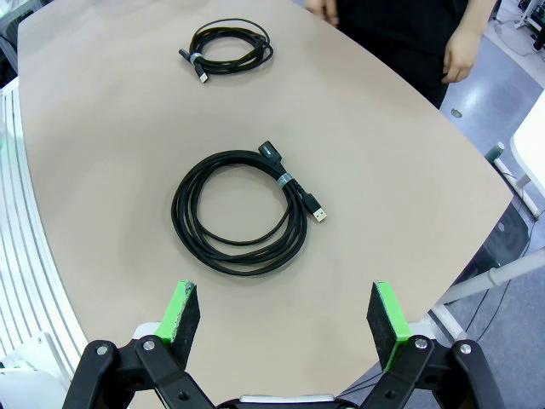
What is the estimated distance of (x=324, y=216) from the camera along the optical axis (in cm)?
35.2

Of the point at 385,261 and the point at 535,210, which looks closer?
the point at 385,261

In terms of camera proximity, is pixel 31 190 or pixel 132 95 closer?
pixel 31 190

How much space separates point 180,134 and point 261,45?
0.671 feet

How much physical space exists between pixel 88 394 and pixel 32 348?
0.342m

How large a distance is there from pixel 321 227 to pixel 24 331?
40.6 centimetres

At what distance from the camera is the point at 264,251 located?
0.322 m

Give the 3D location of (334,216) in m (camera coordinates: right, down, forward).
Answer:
(0.072, 0.005, 0.362)

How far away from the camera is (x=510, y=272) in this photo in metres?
0.683

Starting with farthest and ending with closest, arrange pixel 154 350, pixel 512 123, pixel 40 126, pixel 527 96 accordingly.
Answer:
pixel 527 96, pixel 512 123, pixel 40 126, pixel 154 350

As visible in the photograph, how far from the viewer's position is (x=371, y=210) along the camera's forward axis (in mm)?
366

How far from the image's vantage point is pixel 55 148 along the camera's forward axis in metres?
0.389

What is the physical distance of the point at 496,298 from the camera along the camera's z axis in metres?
1.164

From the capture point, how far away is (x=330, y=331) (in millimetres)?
309

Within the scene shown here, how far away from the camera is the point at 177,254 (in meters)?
0.335

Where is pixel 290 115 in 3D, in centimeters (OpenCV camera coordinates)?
(2.4, -13.6, 42.0)

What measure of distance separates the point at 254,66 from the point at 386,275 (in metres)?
0.362

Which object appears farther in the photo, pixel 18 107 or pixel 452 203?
pixel 18 107

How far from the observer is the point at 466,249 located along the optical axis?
35.0cm

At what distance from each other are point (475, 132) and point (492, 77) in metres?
0.794

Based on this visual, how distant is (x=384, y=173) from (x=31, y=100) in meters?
0.640

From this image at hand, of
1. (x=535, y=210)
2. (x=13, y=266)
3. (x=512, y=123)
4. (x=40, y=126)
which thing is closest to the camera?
(x=13, y=266)

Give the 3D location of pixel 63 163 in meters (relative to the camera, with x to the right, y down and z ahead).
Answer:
(-0.312, -0.072, 0.378)
